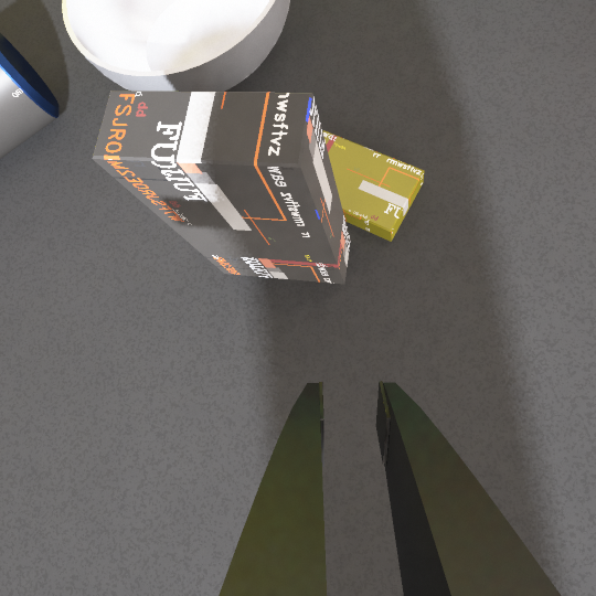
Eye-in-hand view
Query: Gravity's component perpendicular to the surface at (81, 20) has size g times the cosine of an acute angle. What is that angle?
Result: around 82°
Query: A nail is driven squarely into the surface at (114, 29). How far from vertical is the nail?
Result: around 55°
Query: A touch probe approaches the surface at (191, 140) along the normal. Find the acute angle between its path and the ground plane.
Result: around 90°
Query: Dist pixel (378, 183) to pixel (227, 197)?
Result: around 110 mm
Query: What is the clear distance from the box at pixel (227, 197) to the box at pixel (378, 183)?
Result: around 9 mm
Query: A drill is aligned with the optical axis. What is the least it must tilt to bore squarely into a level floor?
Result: around 19°
